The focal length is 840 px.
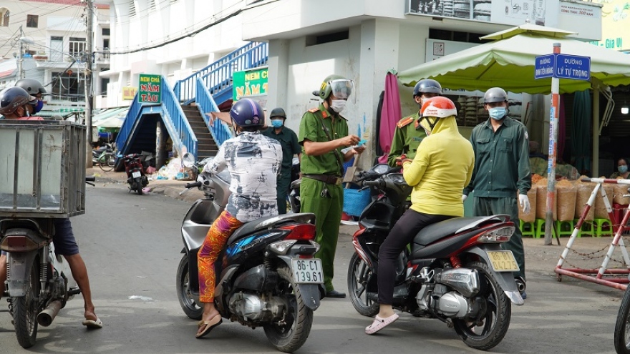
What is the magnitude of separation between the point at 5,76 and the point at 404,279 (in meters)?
58.1

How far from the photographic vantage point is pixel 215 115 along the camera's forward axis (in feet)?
70.5

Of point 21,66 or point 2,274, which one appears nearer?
point 2,274

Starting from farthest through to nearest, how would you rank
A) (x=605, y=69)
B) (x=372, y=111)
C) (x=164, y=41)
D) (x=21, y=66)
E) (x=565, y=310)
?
1. (x=21, y=66)
2. (x=164, y=41)
3. (x=372, y=111)
4. (x=605, y=69)
5. (x=565, y=310)

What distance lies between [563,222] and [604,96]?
177 inches

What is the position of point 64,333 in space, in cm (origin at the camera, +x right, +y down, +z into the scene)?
(-184, 115, 618)

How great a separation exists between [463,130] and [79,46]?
53.9 m

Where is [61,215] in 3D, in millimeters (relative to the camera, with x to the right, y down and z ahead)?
(-1682, 256, 5582)

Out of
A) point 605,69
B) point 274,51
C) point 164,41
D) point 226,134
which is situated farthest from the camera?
point 164,41

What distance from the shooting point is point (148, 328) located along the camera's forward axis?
20.9 ft

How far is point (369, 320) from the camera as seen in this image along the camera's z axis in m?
6.87

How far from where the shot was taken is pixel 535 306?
770 cm

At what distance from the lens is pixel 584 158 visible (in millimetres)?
16484

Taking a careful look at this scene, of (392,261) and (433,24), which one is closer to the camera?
(392,261)

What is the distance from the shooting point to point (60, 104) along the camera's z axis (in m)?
59.4

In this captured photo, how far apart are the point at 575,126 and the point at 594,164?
3.96 feet

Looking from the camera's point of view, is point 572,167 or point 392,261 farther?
point 572,167

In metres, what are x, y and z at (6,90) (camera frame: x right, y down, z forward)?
(-2.28, -0.64, 6.22)

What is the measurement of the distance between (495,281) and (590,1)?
13.5 m

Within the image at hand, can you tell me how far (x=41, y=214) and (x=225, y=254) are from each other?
1.32 m

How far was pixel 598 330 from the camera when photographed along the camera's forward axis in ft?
22.1

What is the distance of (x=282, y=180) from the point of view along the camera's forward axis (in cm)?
1086

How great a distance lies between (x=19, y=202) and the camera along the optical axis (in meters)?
5.58
